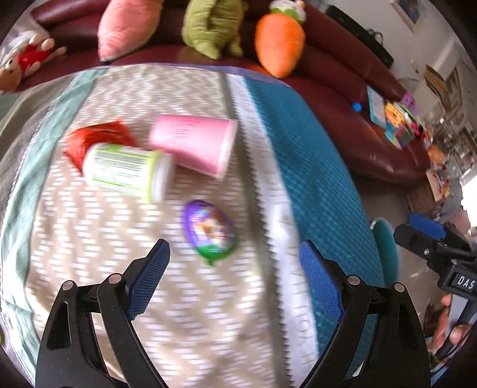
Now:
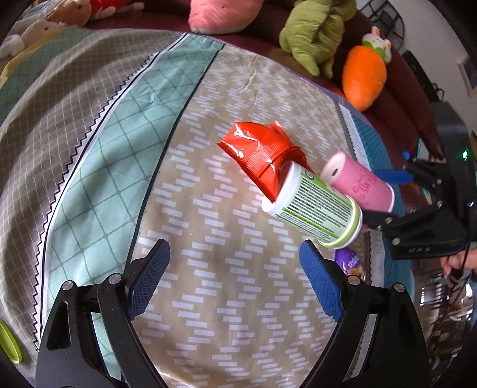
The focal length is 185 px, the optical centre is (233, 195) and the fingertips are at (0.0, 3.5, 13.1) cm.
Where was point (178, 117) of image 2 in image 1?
[55, 143]
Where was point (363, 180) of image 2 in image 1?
[181, 128]
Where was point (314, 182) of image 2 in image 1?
[107, 151]
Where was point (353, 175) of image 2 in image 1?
[169, 128]
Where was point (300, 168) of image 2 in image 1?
[98, 145]
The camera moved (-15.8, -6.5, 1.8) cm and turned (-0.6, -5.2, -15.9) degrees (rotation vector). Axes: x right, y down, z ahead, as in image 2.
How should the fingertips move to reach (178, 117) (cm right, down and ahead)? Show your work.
Match in image 1: (55, 143)
Lens distortion: too large to triangulate
Depth by eye: about 17.5 cm
Right of the camera: about -5.7 cm
Down from the camera: about -8.1 cm
From the fingertips = (right, down, depth) - fingertips = (-5.7, -8.1, 17.5) - (0.0, 3.5, 13.1) = (-5.7, -11.6, 4.4) cm
Would the fingertips close on that exact spot? no
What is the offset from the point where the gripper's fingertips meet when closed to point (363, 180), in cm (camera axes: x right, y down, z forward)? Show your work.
Match in image 1: (181, 128)
Lens distortion: too large to triangulate
Depth by eye: about 16.4 cm
Right of the camera: about 14.1 cm
Down from the camera: about -1.6 cm
From the fingertips = (right, down, depth) - fingertips = (14.1, -1.6, 16.4) - (0.0, 3.5, 13.1) = (14.1, -5.1, 3.3) cm
Would the fingertips close on that exact spot? no
